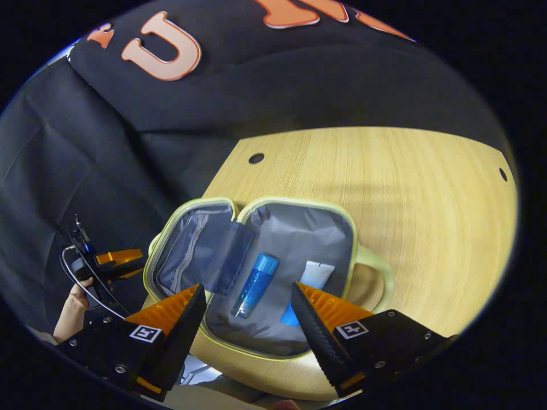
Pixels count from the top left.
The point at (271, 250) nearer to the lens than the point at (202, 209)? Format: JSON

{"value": true}

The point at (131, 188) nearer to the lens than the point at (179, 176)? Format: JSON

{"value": true}

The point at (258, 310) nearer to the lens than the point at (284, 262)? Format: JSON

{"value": true}

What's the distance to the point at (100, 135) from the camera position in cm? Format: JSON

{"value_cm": 36.7}

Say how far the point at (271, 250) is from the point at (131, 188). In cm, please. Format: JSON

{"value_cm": 66.5}

